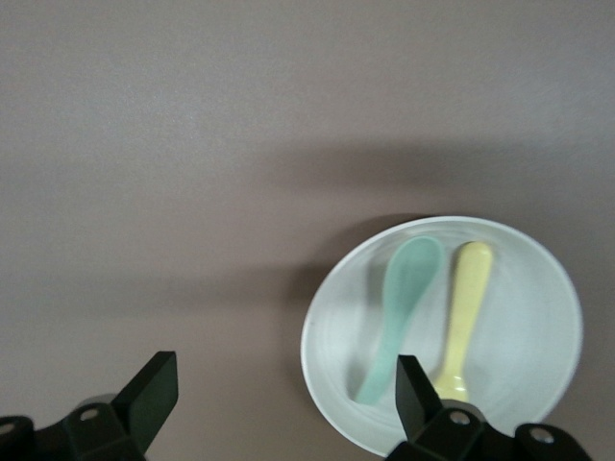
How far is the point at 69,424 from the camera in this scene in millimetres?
101

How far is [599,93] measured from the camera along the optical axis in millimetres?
253

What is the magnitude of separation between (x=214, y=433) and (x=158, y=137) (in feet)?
0.802

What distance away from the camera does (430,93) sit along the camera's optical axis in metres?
0.252

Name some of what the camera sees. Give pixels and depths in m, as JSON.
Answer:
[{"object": "plate", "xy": [537, 317], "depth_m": 0.284}, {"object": "spoon", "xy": [403, 311], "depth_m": 0.272}, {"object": "fork", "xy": [464, 307], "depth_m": 0.277}]

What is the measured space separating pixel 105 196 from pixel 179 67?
105mm

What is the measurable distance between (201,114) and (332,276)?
14.3 centimetres

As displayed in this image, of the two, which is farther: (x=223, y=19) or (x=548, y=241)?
(x=548, y=241)

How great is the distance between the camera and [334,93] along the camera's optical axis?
252 millimetres

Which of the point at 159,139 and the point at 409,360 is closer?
the point at 409,360

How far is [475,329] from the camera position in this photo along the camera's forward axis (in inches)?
11.44

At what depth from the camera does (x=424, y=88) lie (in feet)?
0.824

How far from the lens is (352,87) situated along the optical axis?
25.1 centimetres

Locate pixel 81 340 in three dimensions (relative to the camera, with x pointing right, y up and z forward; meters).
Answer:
(-0.182, -0.084, 0.293)

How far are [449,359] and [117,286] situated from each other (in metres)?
0.262

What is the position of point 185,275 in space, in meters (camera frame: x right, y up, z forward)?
(-0.094, -0.031, 0.281)

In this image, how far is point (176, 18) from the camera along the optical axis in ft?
0.787

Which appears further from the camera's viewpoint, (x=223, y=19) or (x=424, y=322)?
(x=424, y=322)
